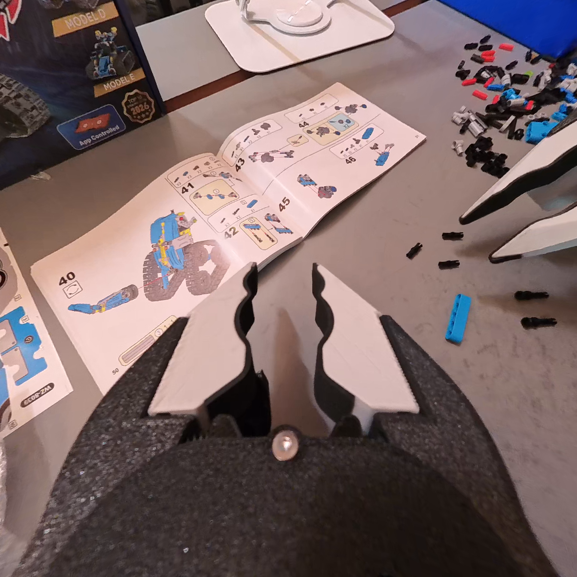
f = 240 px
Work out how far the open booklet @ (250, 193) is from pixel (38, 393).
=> 21.5 cm.
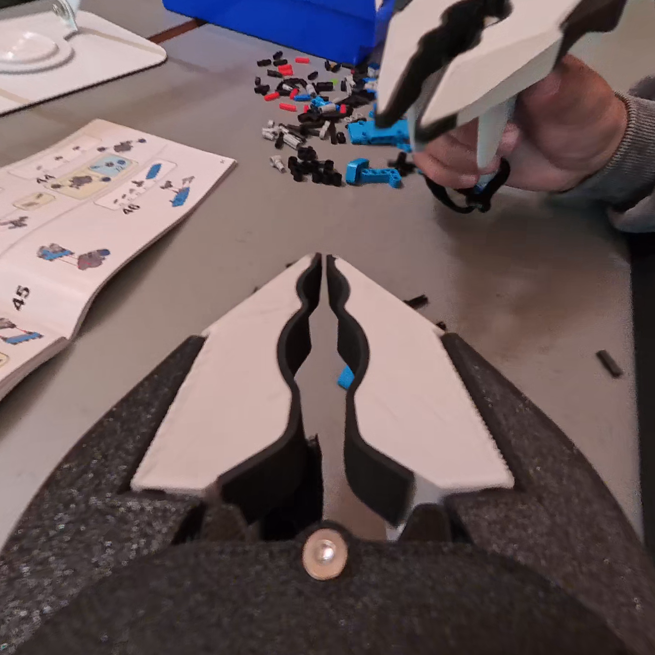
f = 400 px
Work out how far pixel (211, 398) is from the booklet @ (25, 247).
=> 20.9 cm.
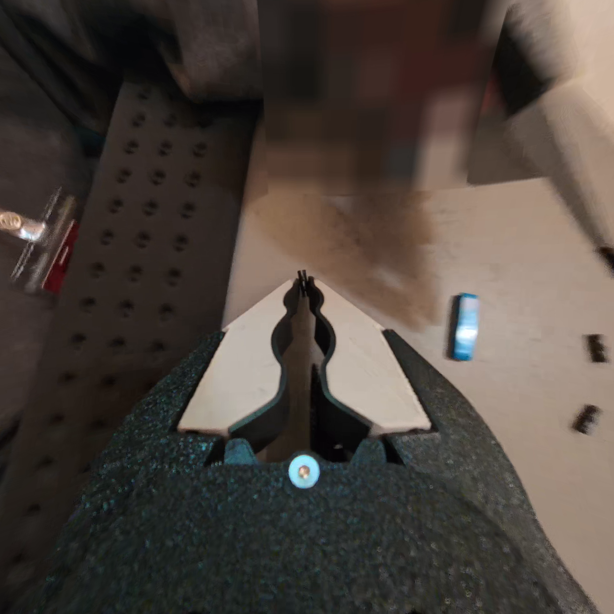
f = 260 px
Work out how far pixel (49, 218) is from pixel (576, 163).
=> 26.0 cm.
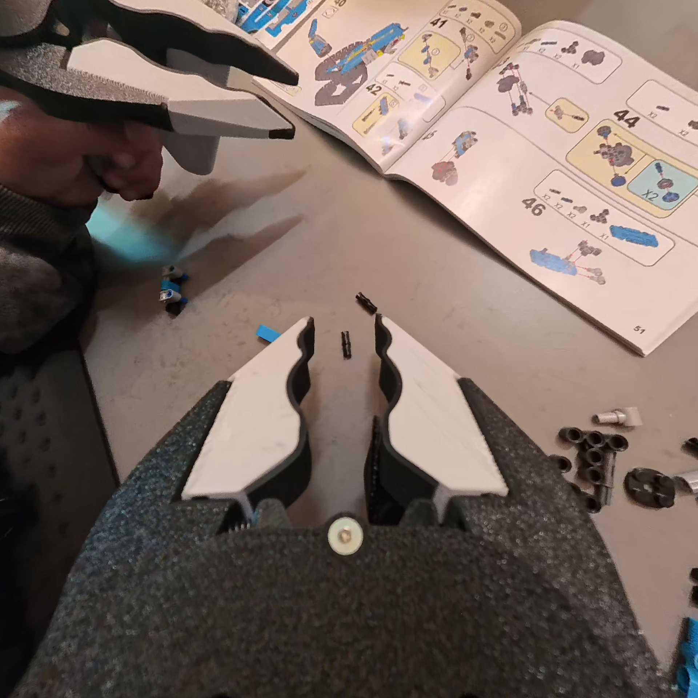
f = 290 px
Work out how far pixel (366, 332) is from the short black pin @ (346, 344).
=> 1.5 cm.
